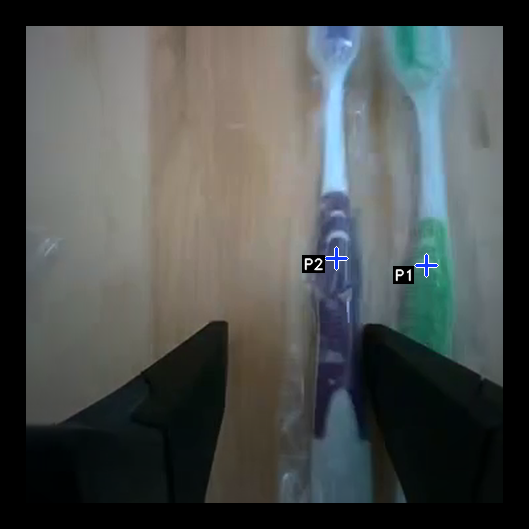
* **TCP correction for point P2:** Right 1.0 cm, up 1.9 cm.
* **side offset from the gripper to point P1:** Right 3.3 cm.
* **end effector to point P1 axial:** 0.7 cm.
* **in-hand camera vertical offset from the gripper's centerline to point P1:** Up 1.8 cm.
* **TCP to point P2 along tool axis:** 0.7 cm.
